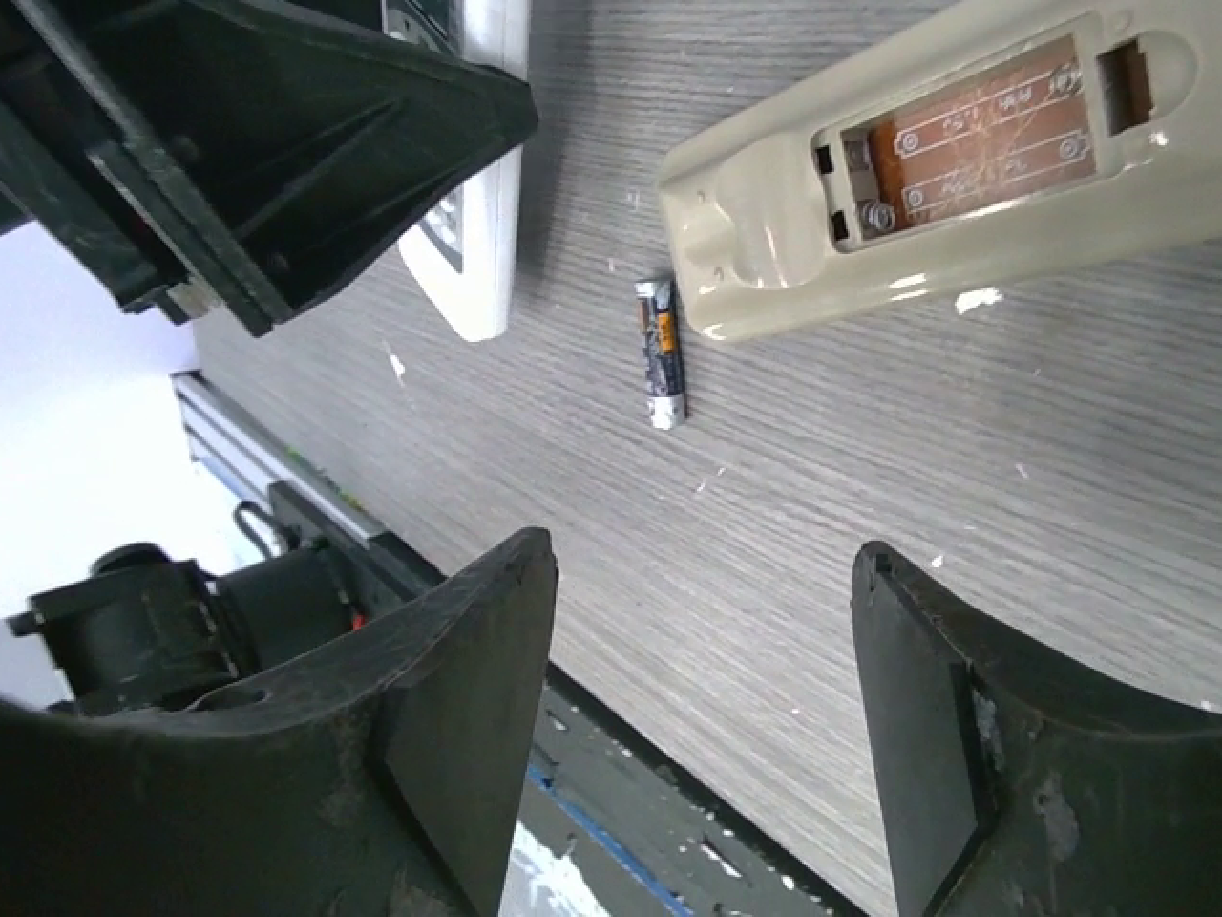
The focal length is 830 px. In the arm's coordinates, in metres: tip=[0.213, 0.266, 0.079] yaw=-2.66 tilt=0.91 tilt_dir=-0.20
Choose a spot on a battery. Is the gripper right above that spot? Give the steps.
Battery: at (659, 319)
Spot straight below the gripper: (906, 463)
Gap right in the picture: about -0.075 m
Gap up in the picture: about 0.025 m
Picture right, in the arm's axes = (cos(yaw), sin(yaw)) = (cos(-2.66), sin(-2.66)) = (-0.886, -0.463)
Picture up, in the arm's axes = (-sin(yaw), cos(yaw)) = (0.463, -0.886)
Move = gap right * picture right + gap up * picture up = -0.075 * (-0.886, -0.463) + 0.025 * (0.463, -0.886) = (0.078, 0.013) m
Target = tip + move = (0.213, 0.266) + (0.078, 0.013) = (0.291, 0.279) m
Length of the move = sqrt(0.078^2 + 0.013^2) = 0.079 m
Lined up (within 0.02 m)? 0.079 >= 0.02, so no
